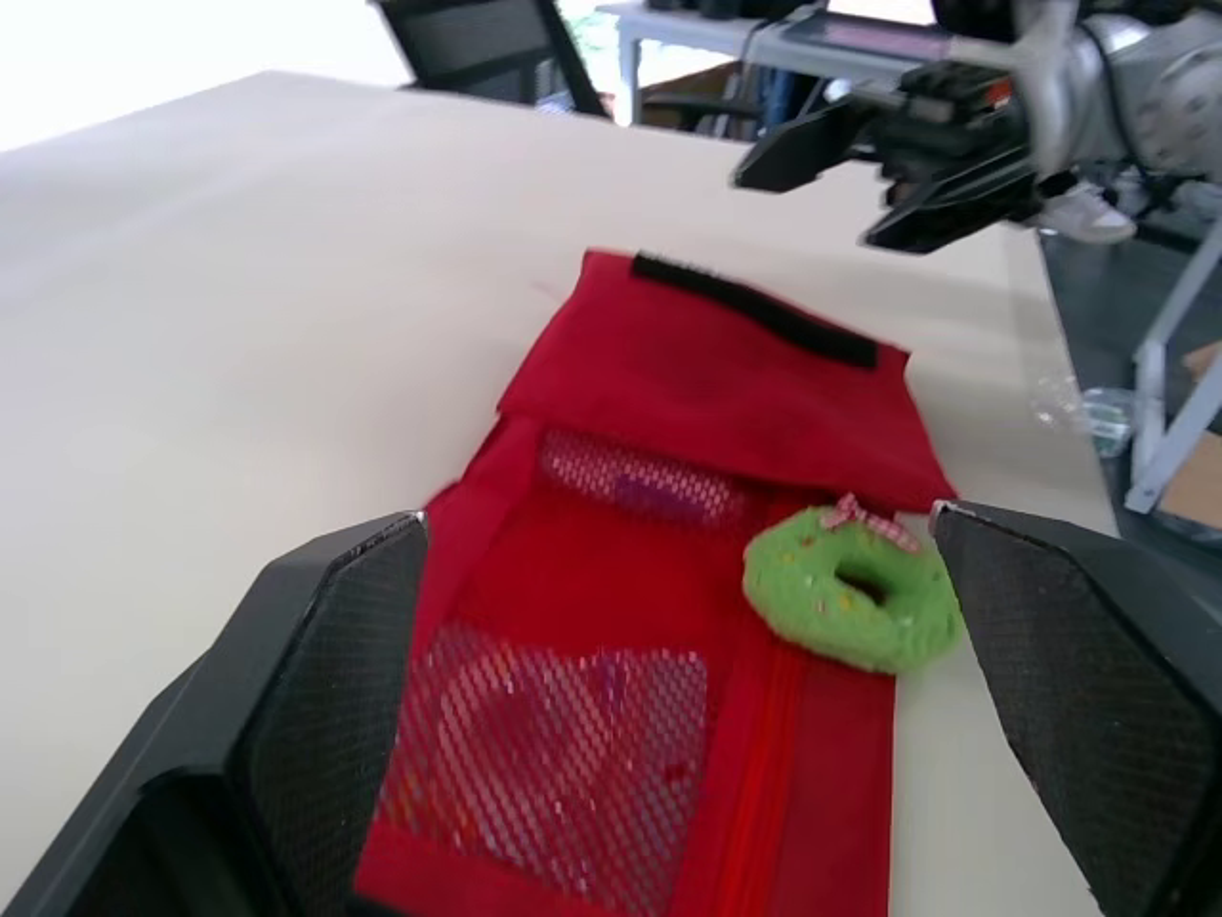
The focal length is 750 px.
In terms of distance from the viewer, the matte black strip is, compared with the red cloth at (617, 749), farther.
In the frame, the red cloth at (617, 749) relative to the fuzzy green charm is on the left.
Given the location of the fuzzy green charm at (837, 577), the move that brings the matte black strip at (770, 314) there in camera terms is 0 cm to the right, 11 cm down and 10 cm back.
